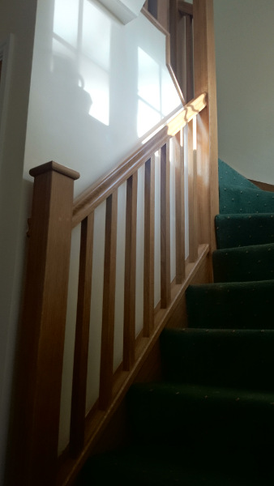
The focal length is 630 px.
the wooden newel post at landing at (44, 325) z distance from camera:
1.44 meters
depth reading for the flat newel cap:
1.50 meters
spatial distance the wooden newel post at landing at (44, 325) to the flat newel cap at (54, 168):
0.37 meters
farthest of the spot at pixel (233, 413) and the spot at pixel (139, 376):
the spot at pixel (139, 376)
